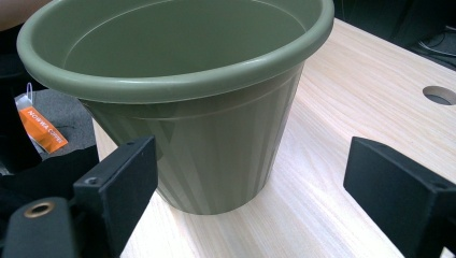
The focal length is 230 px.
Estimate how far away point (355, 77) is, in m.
0.424
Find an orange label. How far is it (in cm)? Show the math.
Position in the image: (42, 129)
Endpoints: (21, 110), (58, 148)
Apparent size = sqrt((58 - 21)**2 + (148 - 110)**2) = 53 px
Physical size ~ 25.5 cm
Depth = focal length * physical size / apparent size = 230 * 25.5 / 53 = 110.7 cm
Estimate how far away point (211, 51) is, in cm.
28.9
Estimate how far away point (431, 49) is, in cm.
166.1
